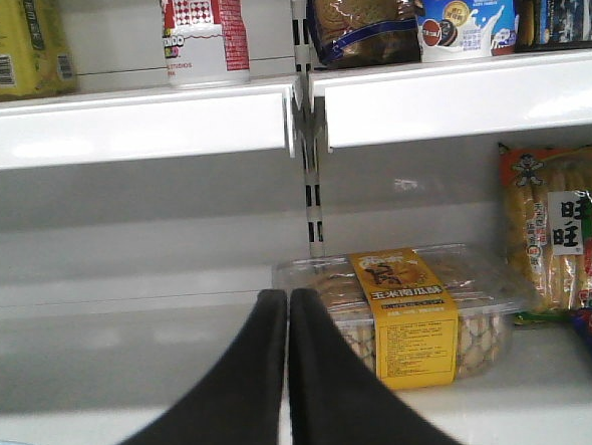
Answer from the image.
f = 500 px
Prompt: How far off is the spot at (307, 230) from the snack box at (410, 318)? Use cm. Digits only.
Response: 22.9

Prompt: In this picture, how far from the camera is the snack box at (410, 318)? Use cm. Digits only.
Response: 43.4

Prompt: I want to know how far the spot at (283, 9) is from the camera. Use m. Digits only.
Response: 0.552

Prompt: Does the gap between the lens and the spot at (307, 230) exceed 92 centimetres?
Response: no

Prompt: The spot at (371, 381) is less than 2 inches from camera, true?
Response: no

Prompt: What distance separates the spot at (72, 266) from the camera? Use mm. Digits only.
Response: 663

